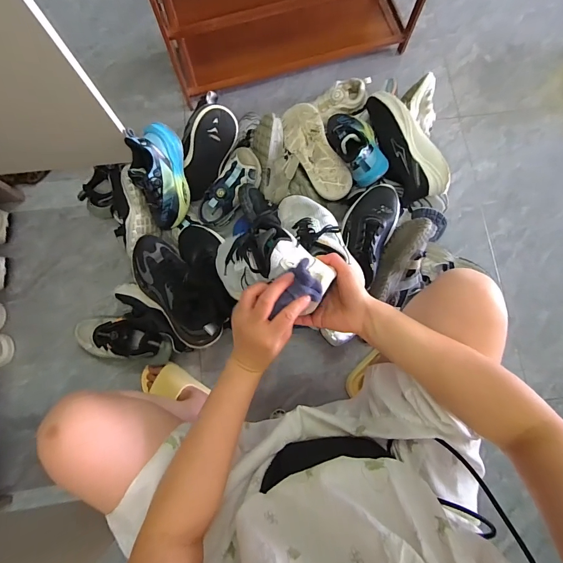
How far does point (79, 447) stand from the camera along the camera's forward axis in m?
0.37

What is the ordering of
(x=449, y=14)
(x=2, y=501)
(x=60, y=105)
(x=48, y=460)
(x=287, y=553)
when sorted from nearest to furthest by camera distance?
(x=287, y=553)
(x=48, y=460)
(x=2, y=501)
(x=60, y=105)
(x=449, y=14)

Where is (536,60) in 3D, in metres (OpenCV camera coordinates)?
(0.777, -0.672, 1.019)

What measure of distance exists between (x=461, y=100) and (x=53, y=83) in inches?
45.30

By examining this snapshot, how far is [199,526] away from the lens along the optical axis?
35.7cm

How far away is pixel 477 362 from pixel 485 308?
83 millimetres

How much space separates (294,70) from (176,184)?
22.13 inches

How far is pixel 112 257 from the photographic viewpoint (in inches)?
34.41

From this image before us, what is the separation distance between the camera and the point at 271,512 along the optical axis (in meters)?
0.40

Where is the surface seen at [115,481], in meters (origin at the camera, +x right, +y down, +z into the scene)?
(-0.191, 0.231, 0.386)

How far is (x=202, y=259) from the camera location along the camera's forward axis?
711 mm

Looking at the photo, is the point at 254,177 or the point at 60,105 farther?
the point at 60,105

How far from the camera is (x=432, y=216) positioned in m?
0.82

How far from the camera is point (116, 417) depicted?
15.73 inches

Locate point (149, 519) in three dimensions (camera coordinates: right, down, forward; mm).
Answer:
(-143, 258, 363)

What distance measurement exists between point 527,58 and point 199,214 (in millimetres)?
1103

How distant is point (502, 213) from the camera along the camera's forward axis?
918mm

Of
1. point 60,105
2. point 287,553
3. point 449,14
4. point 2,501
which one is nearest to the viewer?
point 287,553

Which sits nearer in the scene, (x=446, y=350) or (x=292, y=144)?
(x=446, y=350)

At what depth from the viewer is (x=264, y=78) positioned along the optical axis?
101.7 cm

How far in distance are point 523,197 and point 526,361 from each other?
0.44m

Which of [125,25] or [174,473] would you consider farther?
[125,25]

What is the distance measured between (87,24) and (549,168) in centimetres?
139.5
